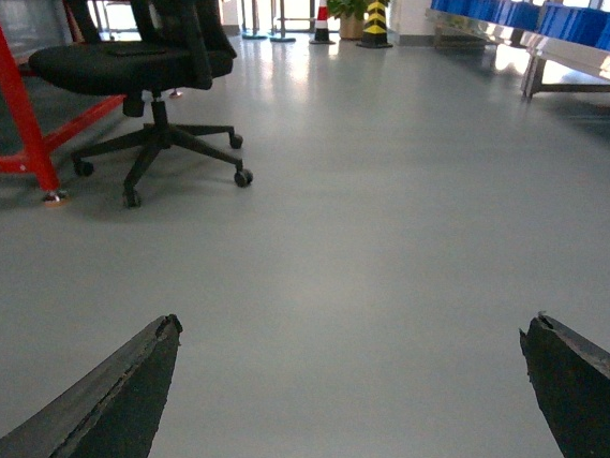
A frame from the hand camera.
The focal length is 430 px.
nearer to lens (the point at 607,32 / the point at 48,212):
the point at 48,212
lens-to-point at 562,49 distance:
2.03 m
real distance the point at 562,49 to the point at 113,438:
2.49 m
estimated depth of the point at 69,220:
1.32 m
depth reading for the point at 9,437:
0.07 m
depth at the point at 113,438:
0.08 m
